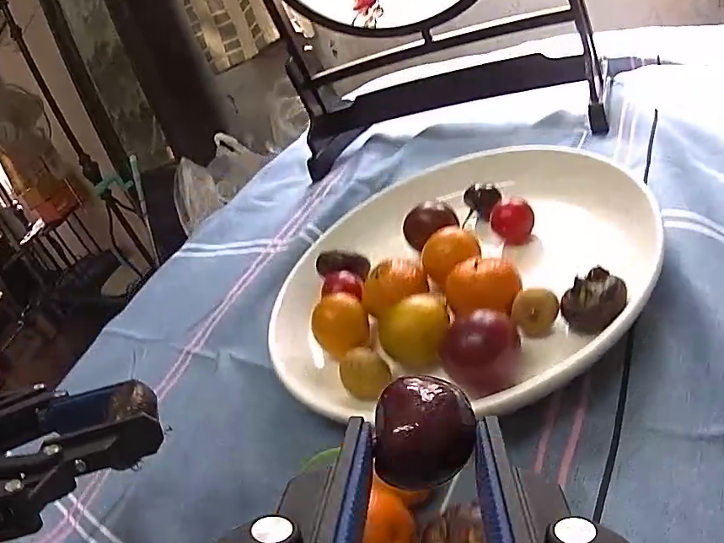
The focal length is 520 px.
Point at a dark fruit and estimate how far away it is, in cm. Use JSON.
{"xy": [423, 418], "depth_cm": 11.9}
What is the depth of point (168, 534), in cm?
26.4
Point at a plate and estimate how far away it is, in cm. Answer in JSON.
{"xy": [592, 212], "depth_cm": 33.2}
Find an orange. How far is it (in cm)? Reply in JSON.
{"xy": [485, 281], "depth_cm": 28.1}
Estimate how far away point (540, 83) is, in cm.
50.9
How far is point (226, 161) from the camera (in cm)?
135.8
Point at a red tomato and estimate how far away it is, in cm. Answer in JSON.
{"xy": [512, 217], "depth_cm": 33.7}
